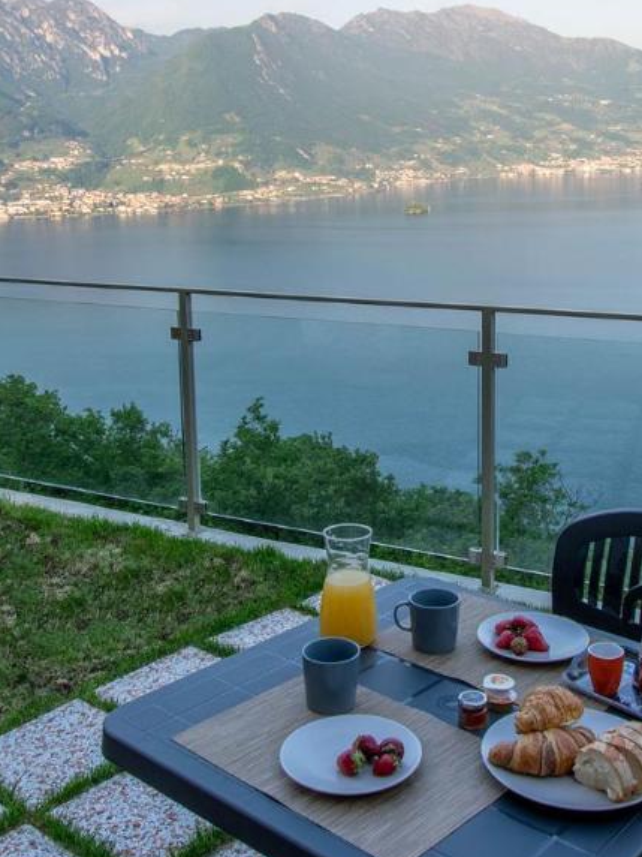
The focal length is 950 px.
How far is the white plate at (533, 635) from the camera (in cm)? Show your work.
Edge pixels: (477, 628), (587, 646)
Actual size ≈ 20.9 cm
Apparent size = √((587 - 477)² + (646 - 628)²) = 111 px
Distance from the camera = focal length · actual size / apparent size = 950 · 20.9 / 111 = 178.9 cm
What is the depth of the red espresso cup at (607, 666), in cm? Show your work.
Edge pixels: (604, 641), (604, 696)
Actual size ≈ 9.2 cm
Apparent size = 696 - 641 = 55 px
Distance from the camera = focal length · actual size / apparent size = 950 · 9.2 / 55 = 158.9 cm
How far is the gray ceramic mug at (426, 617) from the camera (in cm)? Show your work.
Edge pixels: (427, 586), (427, 655)
Actual size ≈ 12.9 cm
Apparent size = 655 - 586 = 69 px
Distance from the camera = focal length · actual size / apparent size = 950 · 12.9 / 69 = 177.6 cm
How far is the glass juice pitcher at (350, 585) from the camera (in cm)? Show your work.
Edge pixels: (348, 522), (348, 640)
Actual size ≈ 22.4 cm
Apparent size = 640 - 522 = 118 px
Distance from the camera = focal length · actual size / apparent size = 950 · 22.4 / 118 = 180.3 cm
